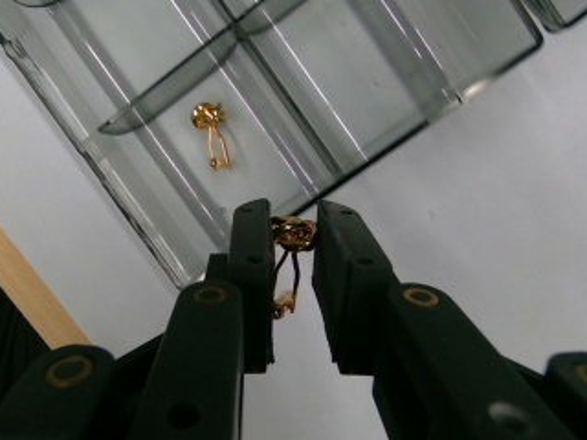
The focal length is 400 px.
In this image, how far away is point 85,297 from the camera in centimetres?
16.6

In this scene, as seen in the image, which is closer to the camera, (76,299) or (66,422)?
(66,422)

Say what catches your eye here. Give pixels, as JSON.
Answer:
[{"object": "clear plastic compartment box", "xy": [457, 83]}]

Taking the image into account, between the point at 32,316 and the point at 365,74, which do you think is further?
the point at 32,316

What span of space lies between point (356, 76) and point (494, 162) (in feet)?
0.206

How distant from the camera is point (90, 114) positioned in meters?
0.152

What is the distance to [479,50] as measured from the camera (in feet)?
0.510

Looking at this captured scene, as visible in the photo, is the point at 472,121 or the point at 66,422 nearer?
the point at 66,422

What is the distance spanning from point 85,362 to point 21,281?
15.1cm

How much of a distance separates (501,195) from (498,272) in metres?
0.031

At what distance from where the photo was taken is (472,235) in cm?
16.5

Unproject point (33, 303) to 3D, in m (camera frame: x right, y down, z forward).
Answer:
(-0.121, 0.039, 0.175)

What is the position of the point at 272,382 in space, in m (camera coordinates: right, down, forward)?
(-0.009, 0.070, 0.172)

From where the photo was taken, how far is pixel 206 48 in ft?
0.488

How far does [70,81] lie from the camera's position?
0.150 metres

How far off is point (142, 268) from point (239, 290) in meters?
0.106

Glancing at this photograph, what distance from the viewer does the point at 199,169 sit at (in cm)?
15.8

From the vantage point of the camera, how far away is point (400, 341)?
6.7 cm
